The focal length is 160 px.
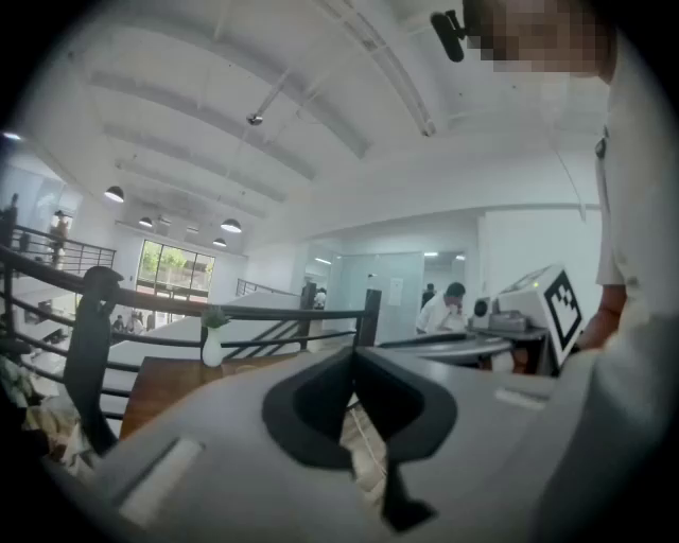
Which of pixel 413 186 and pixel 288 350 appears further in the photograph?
pixel 288 350

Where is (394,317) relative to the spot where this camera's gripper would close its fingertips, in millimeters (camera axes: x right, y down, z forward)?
(1145, 1211, 3728)

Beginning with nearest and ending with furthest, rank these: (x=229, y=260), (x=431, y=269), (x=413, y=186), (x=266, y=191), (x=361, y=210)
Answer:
(x=413, y=186) < (x=361, y=210) < (x=431, y=269) < (x=266, y=191) < (x=229, y=260)

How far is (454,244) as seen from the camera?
10.527 feet

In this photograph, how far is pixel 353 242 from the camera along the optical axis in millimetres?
5090

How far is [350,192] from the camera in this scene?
2.636 metres

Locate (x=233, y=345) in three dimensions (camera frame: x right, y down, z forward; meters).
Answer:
(-0.724, 0.494, 0.828)

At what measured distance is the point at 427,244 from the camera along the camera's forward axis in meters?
3.627

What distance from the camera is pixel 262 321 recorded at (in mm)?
2365

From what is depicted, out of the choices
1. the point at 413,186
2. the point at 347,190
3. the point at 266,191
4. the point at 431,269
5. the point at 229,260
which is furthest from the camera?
the point at 229,260

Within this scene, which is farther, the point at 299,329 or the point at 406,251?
the point at 406,251

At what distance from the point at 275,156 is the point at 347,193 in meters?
1.924

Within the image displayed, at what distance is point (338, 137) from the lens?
2192mm

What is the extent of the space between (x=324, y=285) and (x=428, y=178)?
4.203 metres

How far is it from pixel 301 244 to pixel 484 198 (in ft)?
12.794

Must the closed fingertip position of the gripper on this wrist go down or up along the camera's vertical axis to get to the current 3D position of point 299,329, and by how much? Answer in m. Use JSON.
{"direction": "down", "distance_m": 1.141}

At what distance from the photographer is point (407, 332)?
11.606 feet

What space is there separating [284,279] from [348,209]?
2642mm

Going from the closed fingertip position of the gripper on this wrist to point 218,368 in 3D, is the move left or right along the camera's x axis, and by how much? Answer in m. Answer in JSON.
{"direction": "left", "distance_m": 0.671}

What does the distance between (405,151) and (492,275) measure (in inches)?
82.99

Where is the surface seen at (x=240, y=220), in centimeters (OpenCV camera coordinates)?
(-445.9, -196.6, 573.2)

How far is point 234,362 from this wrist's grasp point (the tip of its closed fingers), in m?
1.007

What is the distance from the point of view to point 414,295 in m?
3.627

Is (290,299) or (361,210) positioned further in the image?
(290,299)

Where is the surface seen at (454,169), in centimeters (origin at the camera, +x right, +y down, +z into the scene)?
(127.4, -118.3, 152.9)

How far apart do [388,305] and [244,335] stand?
325.5 cm

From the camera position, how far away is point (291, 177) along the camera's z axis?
374.2 centimetres
